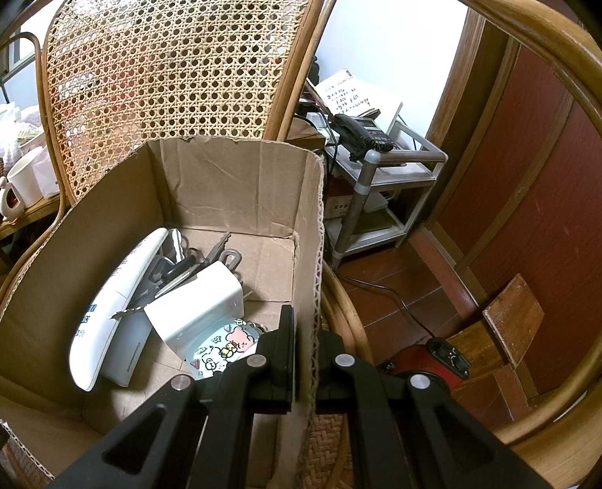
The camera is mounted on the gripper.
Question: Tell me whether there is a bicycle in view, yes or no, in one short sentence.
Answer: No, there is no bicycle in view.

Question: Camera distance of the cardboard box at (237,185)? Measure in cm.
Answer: It's 21.2 centimeters away.

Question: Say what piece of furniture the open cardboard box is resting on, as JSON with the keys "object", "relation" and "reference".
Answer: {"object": "cardboard box", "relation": "on", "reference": "chair"}

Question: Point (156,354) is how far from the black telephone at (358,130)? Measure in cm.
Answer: It comes to 62.1 centimeters.

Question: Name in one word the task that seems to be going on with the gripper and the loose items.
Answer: Picking

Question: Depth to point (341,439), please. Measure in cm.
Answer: The depth is 13.7 centimeters.

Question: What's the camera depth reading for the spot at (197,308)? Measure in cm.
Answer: 13.8 centimeters, roughly.

